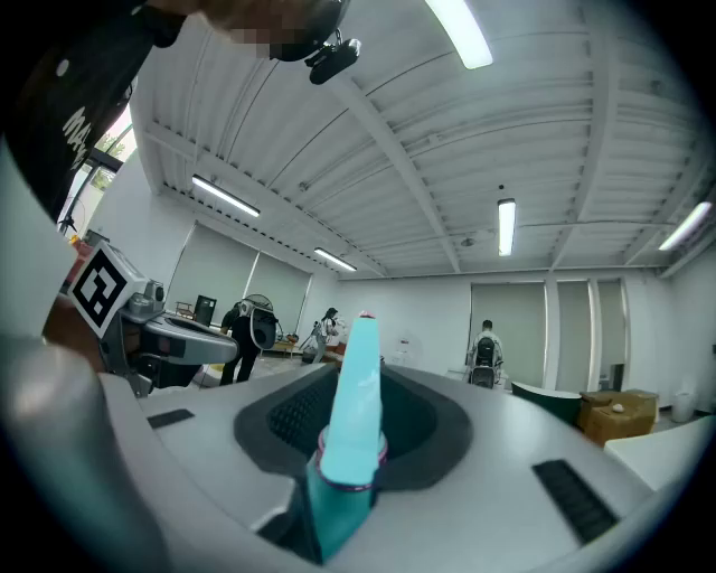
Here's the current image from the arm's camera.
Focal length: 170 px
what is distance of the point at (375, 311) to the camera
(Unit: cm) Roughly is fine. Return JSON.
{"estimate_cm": 455}
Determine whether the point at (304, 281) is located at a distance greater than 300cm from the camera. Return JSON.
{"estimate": true}
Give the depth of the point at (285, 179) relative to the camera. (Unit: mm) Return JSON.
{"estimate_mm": 1992}
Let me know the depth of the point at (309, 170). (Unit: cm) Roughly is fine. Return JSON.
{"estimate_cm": 181}
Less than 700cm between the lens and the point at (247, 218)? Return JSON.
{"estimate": true}
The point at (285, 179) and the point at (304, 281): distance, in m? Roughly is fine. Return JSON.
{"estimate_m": 3.40}
